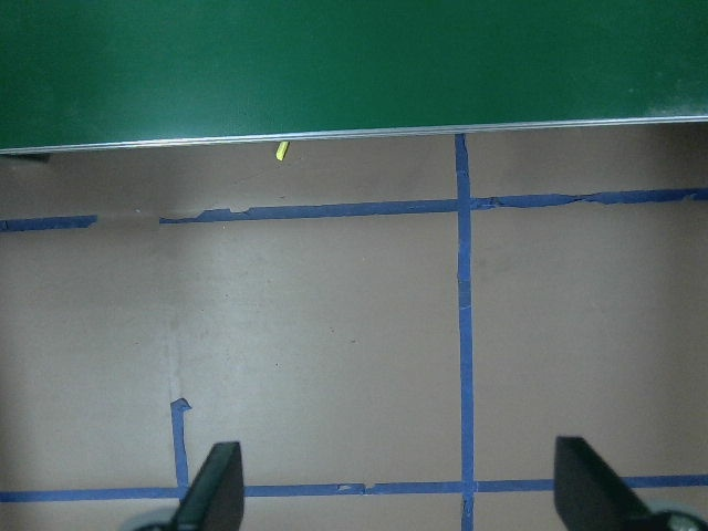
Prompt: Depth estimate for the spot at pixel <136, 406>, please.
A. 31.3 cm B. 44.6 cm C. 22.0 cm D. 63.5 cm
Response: B.

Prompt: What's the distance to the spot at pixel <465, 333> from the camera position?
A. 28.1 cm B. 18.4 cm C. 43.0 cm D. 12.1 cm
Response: C.

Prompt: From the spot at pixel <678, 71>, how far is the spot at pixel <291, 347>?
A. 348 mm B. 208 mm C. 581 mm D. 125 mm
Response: A.

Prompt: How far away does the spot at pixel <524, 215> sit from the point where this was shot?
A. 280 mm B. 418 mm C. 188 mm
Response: B.

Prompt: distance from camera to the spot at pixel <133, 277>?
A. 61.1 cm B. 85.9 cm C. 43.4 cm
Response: C.

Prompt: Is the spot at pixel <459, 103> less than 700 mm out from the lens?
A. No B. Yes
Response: B.

